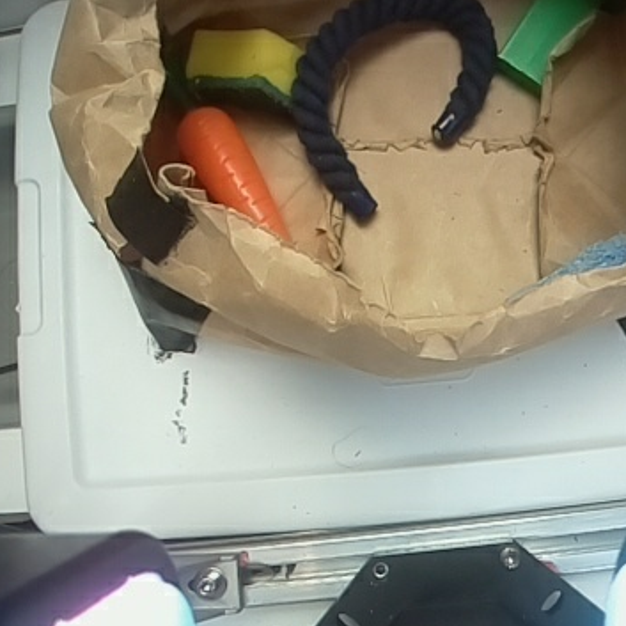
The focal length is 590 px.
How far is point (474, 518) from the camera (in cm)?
28.2
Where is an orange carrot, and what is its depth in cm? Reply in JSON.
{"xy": [211, 142], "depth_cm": 27.6}
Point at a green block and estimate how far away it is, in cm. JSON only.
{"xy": [570, 0], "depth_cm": 28.1}
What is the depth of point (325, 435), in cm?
28.7
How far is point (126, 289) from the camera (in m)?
0.296
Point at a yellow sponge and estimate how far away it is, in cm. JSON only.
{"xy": [234, 62], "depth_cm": 26.9}
